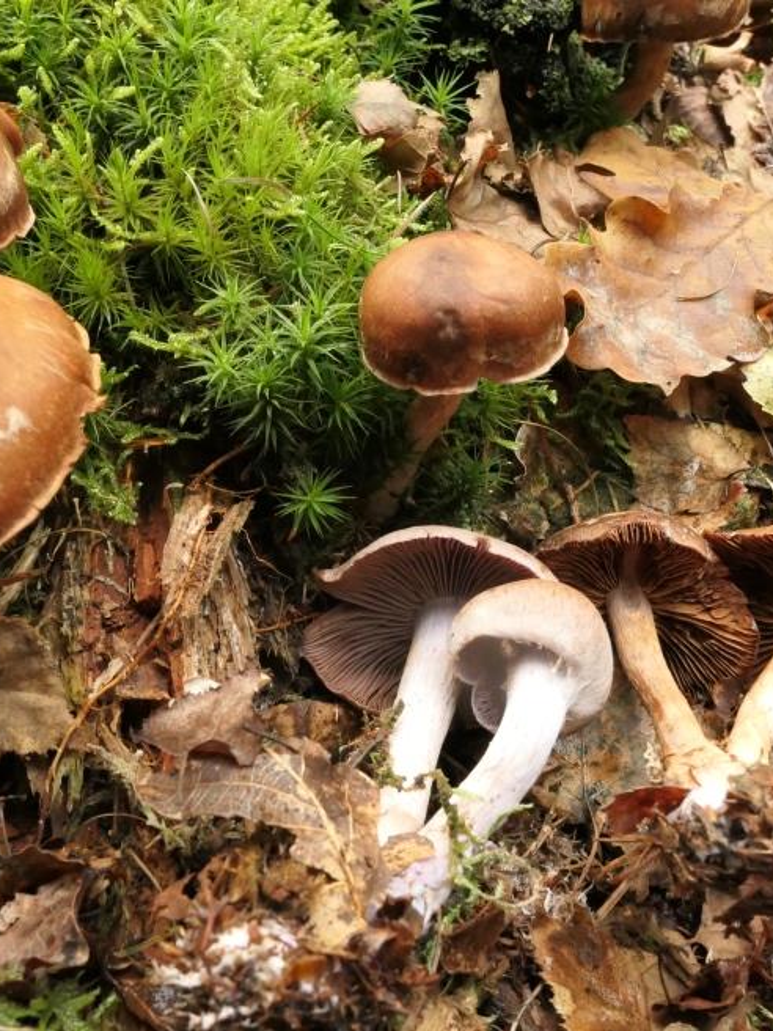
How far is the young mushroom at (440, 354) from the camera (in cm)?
27.1
